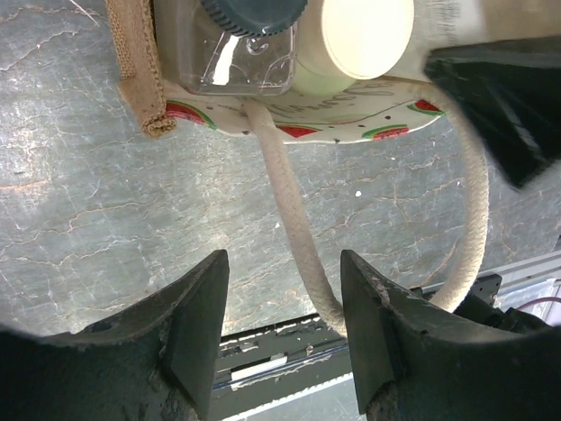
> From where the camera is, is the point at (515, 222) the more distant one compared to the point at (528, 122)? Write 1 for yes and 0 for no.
1
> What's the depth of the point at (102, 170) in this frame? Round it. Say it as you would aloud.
Twenty-seven centimetres
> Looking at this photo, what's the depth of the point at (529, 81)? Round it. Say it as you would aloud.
Thirteen centimetres
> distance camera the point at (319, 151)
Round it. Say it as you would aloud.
Thirty-four centimetres
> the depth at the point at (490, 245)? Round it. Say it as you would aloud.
Fifty-three centimetres
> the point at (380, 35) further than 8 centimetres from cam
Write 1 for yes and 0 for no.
1
